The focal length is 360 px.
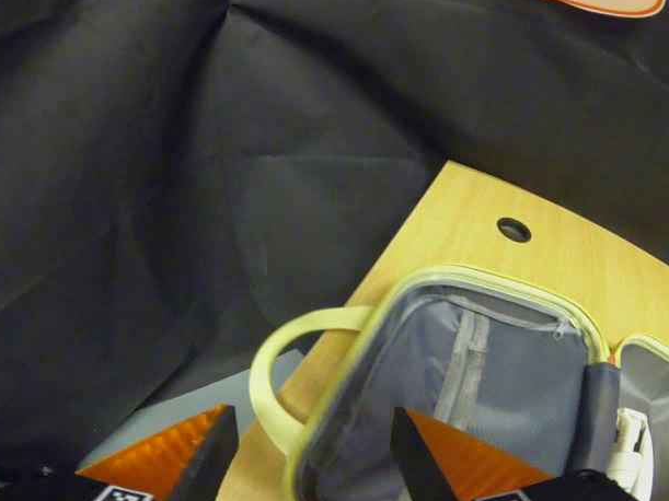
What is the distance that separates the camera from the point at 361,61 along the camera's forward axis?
50.5 cm

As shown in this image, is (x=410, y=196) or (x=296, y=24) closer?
(x=296, y=24)

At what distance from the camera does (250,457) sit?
227mm

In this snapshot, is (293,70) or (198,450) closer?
(198,450)

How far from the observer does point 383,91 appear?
0.547 metres

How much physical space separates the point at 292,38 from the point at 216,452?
24.34 inches

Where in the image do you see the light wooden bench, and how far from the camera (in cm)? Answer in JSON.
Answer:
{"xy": [583, 257], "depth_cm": 45.5}

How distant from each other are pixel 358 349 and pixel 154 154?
1.564 ft

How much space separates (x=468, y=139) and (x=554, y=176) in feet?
0.548

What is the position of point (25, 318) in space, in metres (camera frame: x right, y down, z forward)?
(-0.526, 0.122, 0.414)

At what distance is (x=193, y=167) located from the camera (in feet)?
1.904

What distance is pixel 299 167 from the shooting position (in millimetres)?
646

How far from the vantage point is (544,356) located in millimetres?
296

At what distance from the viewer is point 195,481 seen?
76mm

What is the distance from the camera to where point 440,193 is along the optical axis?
53.8 centimetres

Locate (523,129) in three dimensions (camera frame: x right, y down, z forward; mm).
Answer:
(301, -222, 469)

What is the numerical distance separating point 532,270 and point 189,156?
586 mm

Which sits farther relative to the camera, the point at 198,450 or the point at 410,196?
the point at 410,196
